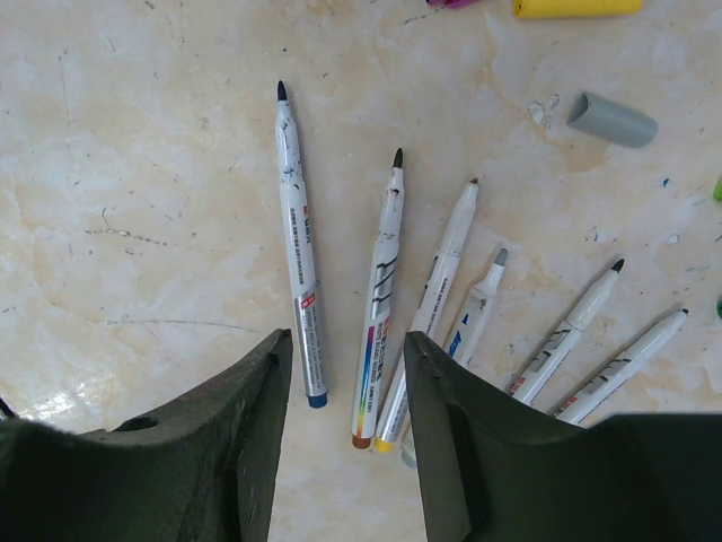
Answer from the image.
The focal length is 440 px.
Of pixel column 385, row 459 and pixel column 246, row 287, the one sitting further away is pixel column 385, row 459.
The picture puts pixel column 291, row 324 at a depth of 195 mm.
Of pixel column 478, row 269 and pixel column 223, row 49, the one nearer the lens is pixel column 223, row 49.
Measured from the camera, pixel column 697, row 425 is 34 mm away.
Relative to the camera, pixel column 202, row 107 sits at a depth of 165 mm.
Pixel column 385, row 459 lies at a distance from pixel column 478, row 269 of about 106 mm.
